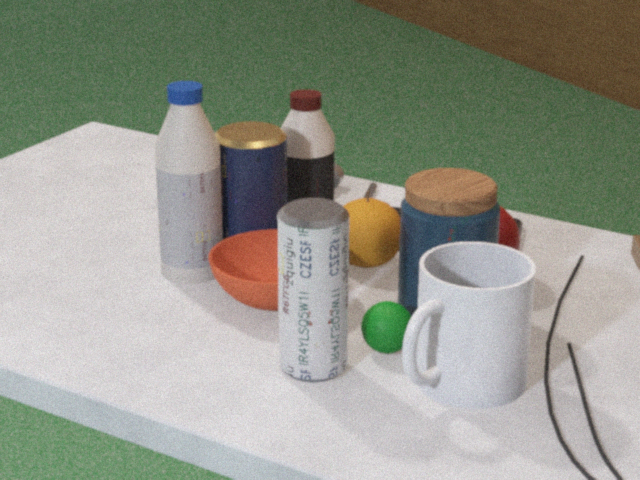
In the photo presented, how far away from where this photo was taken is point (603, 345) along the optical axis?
1.014m

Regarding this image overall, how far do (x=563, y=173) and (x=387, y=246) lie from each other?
259.9 centimetres

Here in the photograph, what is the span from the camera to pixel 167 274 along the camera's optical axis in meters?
1.122

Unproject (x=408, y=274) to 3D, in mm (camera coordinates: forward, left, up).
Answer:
(1026, -72, -28)

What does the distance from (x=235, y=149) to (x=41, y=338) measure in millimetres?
234

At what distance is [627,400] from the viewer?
936 millimetres

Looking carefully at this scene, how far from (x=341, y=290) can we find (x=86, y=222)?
40.2 cm

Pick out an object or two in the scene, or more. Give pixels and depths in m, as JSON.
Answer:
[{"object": "bottle", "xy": [187, 187], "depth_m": 1.079}, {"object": "mug", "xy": [471, 325], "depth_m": 0.897}]

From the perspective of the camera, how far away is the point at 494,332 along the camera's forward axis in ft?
2.950

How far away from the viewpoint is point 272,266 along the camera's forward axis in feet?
3.682

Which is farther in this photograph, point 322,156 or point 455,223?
point 322,156

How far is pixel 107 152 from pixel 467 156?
7.971ft

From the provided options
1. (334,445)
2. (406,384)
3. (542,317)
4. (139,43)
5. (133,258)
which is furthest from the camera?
(139,43)

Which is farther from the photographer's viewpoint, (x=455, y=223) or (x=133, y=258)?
(x=133, y=258)

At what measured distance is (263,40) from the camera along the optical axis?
16.400ft

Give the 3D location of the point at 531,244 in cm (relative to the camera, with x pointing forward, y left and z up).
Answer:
(119.9, -20.2, -0.4)

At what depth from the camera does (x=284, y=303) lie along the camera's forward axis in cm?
93.9

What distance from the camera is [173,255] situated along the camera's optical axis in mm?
1109
